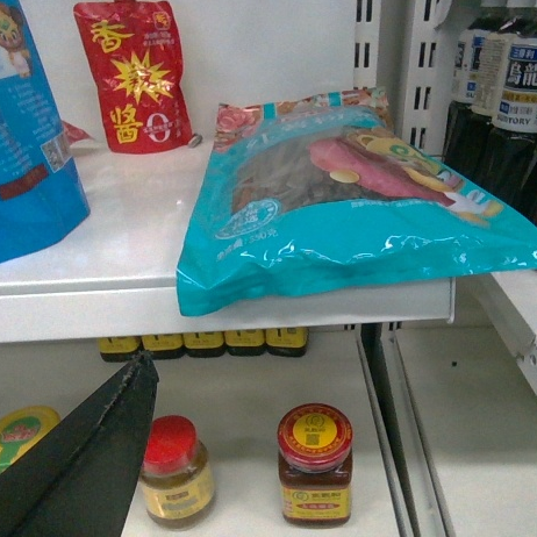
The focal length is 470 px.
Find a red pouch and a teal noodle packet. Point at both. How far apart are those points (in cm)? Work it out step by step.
Red pouch: pixel (128, 36), depth ≈ 47.5 cm
Teal noodle packet: pixel (317, 202), depth ≈ 28.0 cm
Offset in the image plane ≈ 27.4 cm
Depth offset = 47.5 − 28.0 = 19.5 cm
Total distance = √(offset in the image plane² + depth offset²) = √(27.4² + 19.5²) = 33.6 cm
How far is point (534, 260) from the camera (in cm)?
24.7
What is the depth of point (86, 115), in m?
0.542
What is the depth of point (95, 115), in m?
0.542
